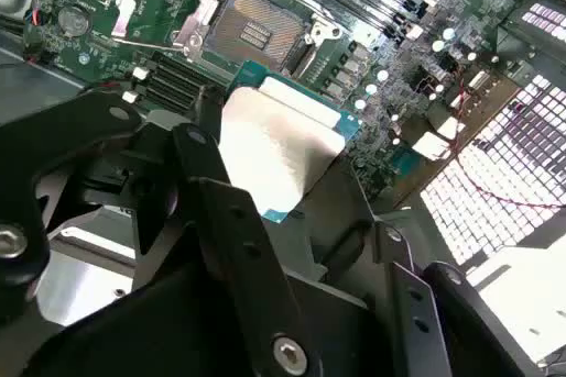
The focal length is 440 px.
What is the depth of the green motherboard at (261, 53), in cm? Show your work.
Actual size ~ 31.9 cm
Opposite edges: (41, 53), (491, 53)
Size in the image = 491 - 41 = 450 px
Depth = focal length * actual size / size in the image = 440 * 31.9 / 450 = 31.2 cm
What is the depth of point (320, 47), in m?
0.306
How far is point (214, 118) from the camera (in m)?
0.138
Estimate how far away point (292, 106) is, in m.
0.157
